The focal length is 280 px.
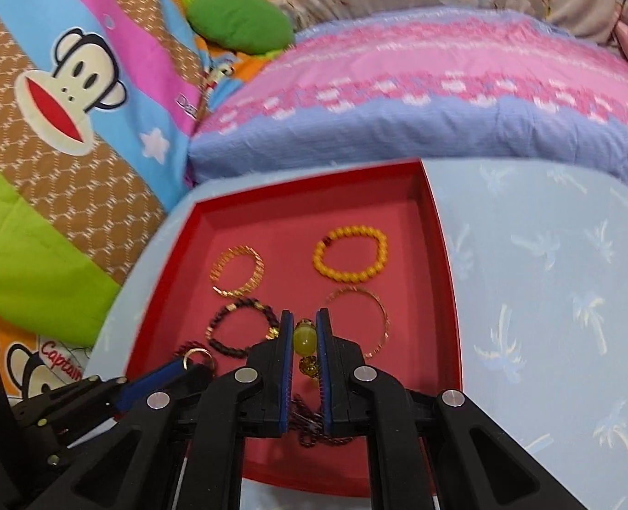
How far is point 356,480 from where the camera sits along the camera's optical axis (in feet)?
0.45

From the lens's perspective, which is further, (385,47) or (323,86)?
(385,47)

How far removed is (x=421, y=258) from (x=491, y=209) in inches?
3.51

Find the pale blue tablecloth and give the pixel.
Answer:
[557, 309]

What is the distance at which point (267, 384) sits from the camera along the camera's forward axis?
7.6cm

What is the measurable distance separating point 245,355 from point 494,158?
34.5 cm

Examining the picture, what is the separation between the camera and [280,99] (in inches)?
17.02

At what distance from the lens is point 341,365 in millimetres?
84

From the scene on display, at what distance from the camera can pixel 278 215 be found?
295mm

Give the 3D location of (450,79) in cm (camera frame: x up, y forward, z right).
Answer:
(26.3, 33.4, 21.0)

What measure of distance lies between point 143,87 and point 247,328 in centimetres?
44.3

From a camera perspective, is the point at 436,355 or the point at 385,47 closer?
the point at 436,355

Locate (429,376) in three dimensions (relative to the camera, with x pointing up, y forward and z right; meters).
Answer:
(-0.080, 0.165, 0.076)

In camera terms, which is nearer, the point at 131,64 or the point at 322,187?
the point at 322,187

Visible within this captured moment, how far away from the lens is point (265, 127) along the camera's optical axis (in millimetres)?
387

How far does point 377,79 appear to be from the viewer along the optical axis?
1.268ft

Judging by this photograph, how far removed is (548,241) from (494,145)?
150mm

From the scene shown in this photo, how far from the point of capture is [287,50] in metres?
0.70
